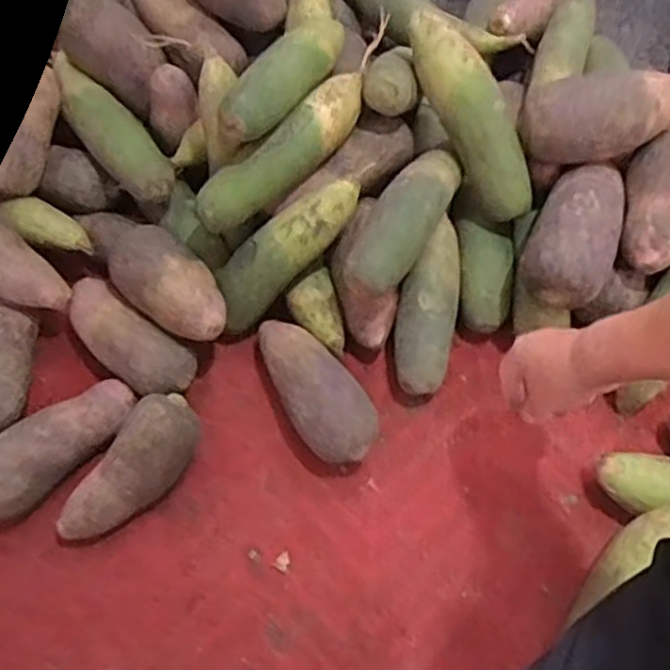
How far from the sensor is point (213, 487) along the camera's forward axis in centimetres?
67.1

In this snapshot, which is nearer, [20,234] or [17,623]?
[17,623]

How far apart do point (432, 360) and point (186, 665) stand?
34.9 cm

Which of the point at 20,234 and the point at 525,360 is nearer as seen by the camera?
the point at 525,360

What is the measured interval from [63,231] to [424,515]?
450 mm

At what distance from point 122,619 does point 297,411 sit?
243 mm

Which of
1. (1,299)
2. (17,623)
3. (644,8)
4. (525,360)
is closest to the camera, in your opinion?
(525,360)

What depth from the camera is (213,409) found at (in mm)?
695

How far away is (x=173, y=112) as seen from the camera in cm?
72.0

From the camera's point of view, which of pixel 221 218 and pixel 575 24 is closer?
pixel 221 218

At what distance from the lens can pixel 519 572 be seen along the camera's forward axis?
63.4cm

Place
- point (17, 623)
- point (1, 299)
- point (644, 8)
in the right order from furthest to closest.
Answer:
point (644, 8)
point (1, 299)
point (17, 623)

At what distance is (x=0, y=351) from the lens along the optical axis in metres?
0.648

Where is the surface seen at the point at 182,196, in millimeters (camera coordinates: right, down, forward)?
(-160, -145, 728)

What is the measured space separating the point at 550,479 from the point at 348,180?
343mm

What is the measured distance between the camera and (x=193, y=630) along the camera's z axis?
2.042 feet

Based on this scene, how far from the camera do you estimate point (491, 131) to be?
2.103 feet

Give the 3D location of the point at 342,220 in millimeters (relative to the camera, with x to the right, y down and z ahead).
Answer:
(7, -108, 661)

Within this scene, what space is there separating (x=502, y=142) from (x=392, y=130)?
112 mm

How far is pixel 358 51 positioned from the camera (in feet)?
2.561

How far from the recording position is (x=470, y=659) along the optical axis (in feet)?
1.996

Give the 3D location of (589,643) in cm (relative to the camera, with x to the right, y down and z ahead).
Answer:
(12.0, 14.6, 33.0)

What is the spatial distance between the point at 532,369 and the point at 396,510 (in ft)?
0.695
